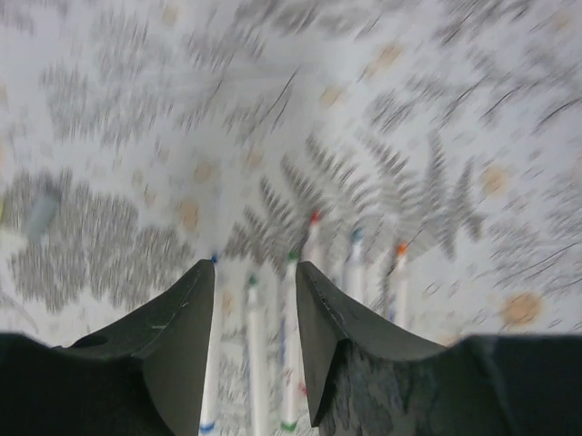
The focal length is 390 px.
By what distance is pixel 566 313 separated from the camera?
25.0cm

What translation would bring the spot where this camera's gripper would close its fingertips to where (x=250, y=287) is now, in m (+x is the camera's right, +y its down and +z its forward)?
(-0.012, 0.023, 0.093)

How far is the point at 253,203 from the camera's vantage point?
0.783 feet

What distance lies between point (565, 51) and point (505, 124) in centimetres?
5.2

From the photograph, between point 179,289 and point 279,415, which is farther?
point 279,415

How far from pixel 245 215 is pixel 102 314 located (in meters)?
0.112

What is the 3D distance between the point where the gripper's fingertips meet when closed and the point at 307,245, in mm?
91

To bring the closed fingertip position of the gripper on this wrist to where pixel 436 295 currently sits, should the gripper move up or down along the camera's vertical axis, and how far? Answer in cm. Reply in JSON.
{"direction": "down", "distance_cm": 2.7}

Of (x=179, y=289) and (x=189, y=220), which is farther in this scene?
(x=189, y=220)

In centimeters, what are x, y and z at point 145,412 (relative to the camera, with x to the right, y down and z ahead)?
(-2.3, 3.1, 5.9)

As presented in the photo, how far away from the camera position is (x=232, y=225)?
0.239 metres

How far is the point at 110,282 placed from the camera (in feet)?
0.783

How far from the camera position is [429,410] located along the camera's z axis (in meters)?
0.043

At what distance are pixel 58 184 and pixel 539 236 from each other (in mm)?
295

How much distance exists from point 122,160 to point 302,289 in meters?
0.157

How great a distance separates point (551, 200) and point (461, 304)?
0.081m

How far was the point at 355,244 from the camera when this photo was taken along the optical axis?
24.0 cm

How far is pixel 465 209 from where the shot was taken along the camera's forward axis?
0.798 feet

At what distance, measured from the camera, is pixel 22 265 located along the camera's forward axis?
0.236m

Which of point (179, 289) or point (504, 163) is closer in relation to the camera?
point (179, 289)

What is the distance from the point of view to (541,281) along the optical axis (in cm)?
24.8

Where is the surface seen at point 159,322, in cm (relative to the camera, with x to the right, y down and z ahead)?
(-2.9, 2.3, 8.5)

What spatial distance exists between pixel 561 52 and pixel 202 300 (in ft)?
0.822

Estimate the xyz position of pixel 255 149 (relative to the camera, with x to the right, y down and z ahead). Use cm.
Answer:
(-2.2, -4.1, 23.6)

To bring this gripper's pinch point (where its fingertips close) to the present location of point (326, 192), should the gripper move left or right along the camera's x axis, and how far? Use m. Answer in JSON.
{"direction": "right", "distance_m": 0.035}
